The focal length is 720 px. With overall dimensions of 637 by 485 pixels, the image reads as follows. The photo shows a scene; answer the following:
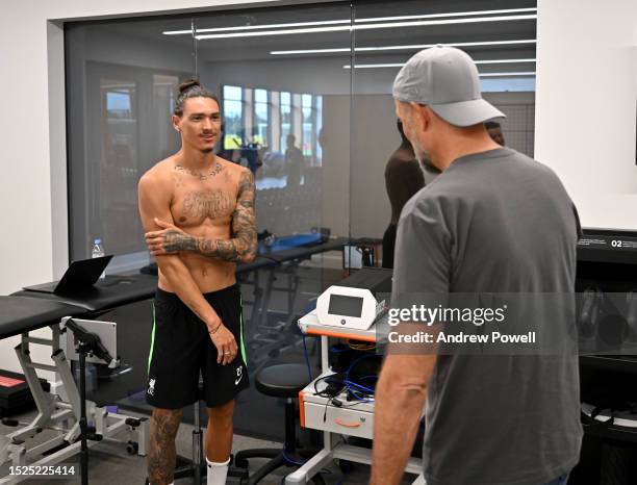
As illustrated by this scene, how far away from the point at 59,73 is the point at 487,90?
253cm

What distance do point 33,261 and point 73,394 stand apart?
1.34 metres

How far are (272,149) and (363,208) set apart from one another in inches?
23.8

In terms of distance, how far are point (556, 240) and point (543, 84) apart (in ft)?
5.91

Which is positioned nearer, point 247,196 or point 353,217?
point 247,196

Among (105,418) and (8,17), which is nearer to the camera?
(105,418)

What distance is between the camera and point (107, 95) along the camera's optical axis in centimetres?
415

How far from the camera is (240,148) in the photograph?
3.79m

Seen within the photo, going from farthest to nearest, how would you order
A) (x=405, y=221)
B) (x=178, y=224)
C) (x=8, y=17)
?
(x=8, y=17) > (x=178, y=224) > (x=405, y=221)

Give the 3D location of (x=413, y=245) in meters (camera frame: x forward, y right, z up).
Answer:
(1.27, 0.17, 0.00)

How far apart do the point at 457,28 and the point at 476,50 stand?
0.48ft

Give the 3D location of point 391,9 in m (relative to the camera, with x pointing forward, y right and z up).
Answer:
(3.38, 0.34, 1.09)

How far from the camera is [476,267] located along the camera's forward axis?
50.1 inches

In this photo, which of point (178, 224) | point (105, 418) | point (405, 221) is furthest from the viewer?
point (105, 418)

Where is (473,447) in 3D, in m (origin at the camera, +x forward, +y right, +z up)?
(1.34, 0.29, -0.38)

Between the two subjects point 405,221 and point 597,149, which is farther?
point 597,149

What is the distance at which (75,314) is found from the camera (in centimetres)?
294

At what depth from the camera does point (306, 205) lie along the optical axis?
3.66 m

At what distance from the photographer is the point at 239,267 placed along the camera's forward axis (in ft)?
12.4

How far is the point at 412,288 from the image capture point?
1.28 m

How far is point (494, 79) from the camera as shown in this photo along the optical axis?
3.13 meters

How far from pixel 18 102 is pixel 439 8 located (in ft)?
8.40

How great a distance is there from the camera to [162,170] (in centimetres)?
277
